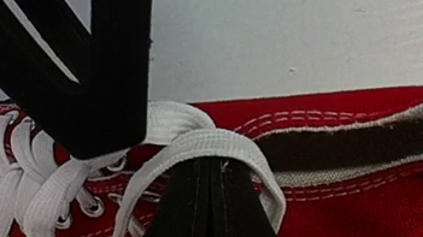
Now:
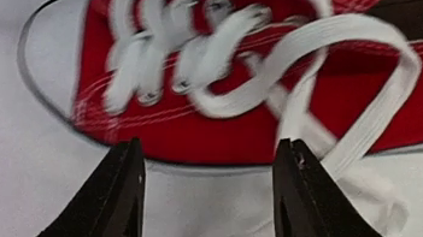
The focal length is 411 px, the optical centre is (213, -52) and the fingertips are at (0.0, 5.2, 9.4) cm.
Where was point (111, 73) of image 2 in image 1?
out of view
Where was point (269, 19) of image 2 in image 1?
[122, 166]
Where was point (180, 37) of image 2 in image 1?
[47, 173]
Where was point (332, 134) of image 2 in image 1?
out of view
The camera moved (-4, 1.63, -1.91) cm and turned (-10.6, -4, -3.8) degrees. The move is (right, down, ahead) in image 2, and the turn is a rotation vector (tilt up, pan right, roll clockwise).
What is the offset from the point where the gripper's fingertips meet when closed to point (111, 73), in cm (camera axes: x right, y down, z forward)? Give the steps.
In image 1: out of view, so can't triangulate
Depth by eye ≈ 16.6 cm
Right of the camera ≈ -4.4 cm
Down from the camera ≈ 5.4 cm
From the fingertips = (right, down, depth) - fingertips = (-4.4, 5.4, 16.6) - (0.0, 5.2, 9.4) = (-4.4, 0.2, 7.2) cm
Would closing now pinch that exact spot? no
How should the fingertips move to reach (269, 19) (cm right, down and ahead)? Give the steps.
In image 1: (122, 166)
Lens distortion: large, but it has little effect on this depth
Corrected for the turn = (122, 166) rotated by (10.6, 4, 3.8) degrees = (147, 69)
Shift in x = 147 - 269 = -122 px
Pixels from centre = 147 - 213 = -66 px
Depth = (focal length × move right - pixels from centre × move ahead) / shift = (411 × (-4) - (-66) × (-1.91)) / (-122) = (-1644 - 126.06) / (-122) = -1770.06 / (-122) = 14.5 cm
Right of the camera = (x - centre x) × depth / focal length = (269 - 213) × 14.5 / 411 = 2.0 cm
Down from the camera = (y - centre y) × depth / focal length = (19 - (-52)) × 14.5 / 411 = 2.5 cm
From the fingertips = (right, down, depth) - fingertips = (2.0, 2.5, 14.5) - (0.0, 5.2, 9.4) = (2.0, -2.7, 5.1) cm
Would closing now pinch that exact spot? no
